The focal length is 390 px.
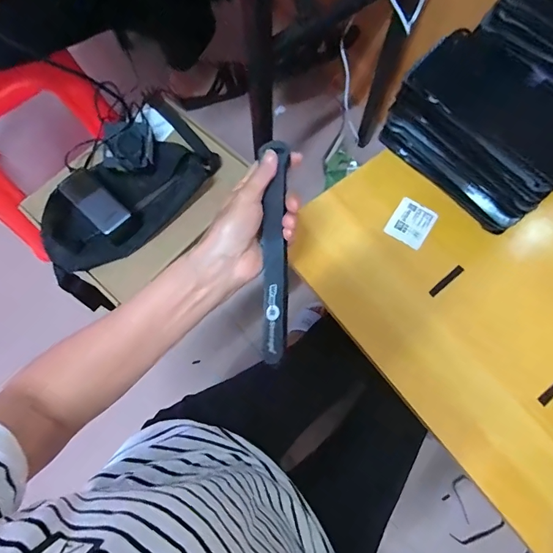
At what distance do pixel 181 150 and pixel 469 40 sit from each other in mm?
457

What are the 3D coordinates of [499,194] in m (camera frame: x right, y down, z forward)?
(0.259, -0.096, 0.450)

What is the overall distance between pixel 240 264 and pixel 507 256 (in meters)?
0.457

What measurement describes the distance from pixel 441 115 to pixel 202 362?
0.735 metres

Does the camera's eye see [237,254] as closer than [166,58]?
Yes

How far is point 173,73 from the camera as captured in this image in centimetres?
102.0

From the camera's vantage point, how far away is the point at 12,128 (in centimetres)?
115.5

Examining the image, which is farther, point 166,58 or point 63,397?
point 166,58

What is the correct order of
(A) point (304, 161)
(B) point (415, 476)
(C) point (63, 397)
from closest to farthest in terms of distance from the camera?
(C) point (63, 397)
(B) point (415, 476)
(A) point (304, 161)

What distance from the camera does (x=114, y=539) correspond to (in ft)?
0.682

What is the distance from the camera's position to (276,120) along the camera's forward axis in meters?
1.145

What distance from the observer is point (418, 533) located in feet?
2.694

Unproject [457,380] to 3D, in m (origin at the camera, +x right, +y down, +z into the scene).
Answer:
(0.214, 0.122, 0.457)

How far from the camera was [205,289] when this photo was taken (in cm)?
31.3

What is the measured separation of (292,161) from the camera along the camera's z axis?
0.366 metres

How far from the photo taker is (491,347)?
473mm

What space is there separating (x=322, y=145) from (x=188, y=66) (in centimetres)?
43.1

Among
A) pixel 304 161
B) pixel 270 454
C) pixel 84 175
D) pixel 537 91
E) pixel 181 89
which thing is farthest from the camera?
pixel 304 161

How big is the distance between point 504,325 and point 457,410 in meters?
0.130

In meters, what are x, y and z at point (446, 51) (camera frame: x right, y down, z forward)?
(0.199, -0.264, 0.453)

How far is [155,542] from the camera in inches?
8.71

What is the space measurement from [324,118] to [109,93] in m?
0.656
